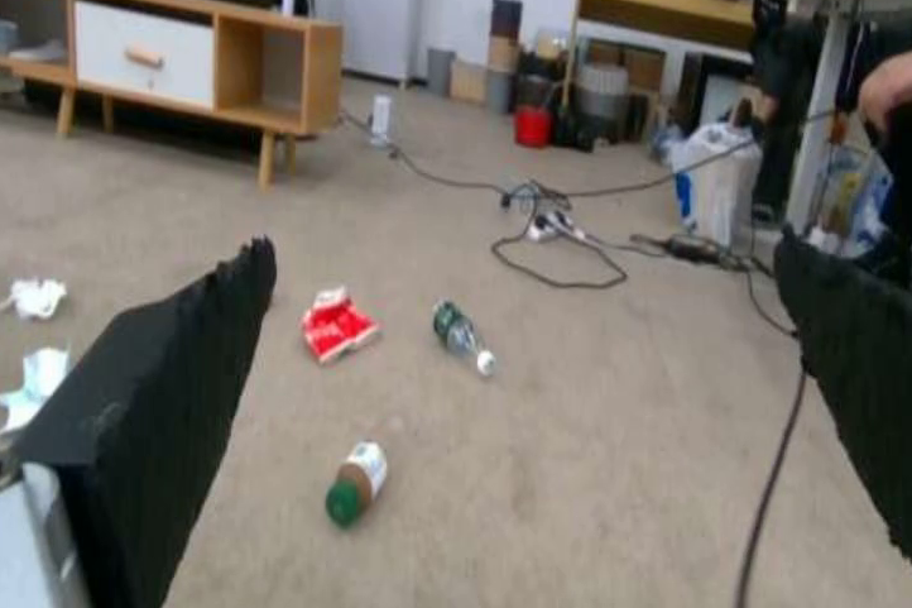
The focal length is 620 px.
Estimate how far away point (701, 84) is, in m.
3.762
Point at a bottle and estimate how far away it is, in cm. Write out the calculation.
Position in the image: (454, 329)
Endpoints: (434, 309), (493, 368)
Apparent size = √((493 - 434)² + (368 - 309)²) = 83 px
Real size ≈ 15.3 cm
Depth = focal length × real size / apparent size = 620 × 15.3 / 83 = 114.3 cm
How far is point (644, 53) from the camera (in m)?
4.399
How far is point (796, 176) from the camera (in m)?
2.457
